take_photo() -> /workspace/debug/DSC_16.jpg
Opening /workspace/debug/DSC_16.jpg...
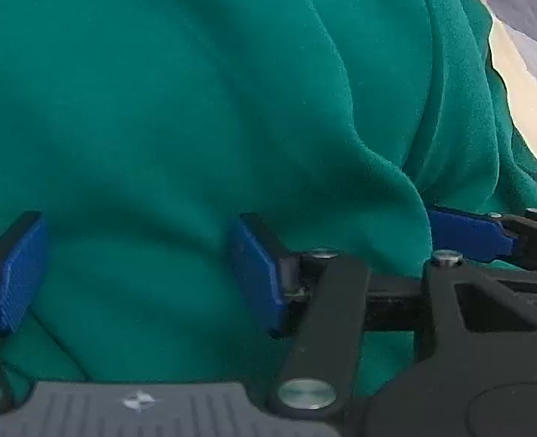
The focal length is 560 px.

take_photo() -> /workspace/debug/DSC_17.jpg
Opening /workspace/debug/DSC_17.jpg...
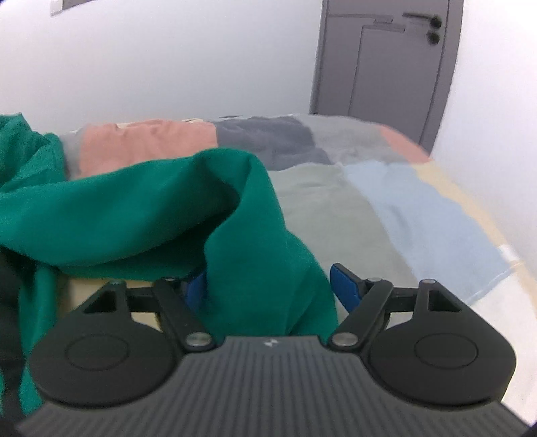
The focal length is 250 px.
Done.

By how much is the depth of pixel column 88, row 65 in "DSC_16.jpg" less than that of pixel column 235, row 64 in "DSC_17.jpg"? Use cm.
102.1 centimeters

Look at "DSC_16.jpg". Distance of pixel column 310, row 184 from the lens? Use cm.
16.6 centimeters

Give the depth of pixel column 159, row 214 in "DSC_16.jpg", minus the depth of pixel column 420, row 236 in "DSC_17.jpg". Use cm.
-5.4 centimeters

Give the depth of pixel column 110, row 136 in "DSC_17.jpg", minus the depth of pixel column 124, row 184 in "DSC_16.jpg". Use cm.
13.0 centimeters

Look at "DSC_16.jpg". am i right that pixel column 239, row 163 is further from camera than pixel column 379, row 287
Yes

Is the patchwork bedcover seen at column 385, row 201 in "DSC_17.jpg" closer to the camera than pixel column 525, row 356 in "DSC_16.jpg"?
No

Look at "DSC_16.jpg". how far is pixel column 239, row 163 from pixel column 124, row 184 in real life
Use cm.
3.3 centimeters

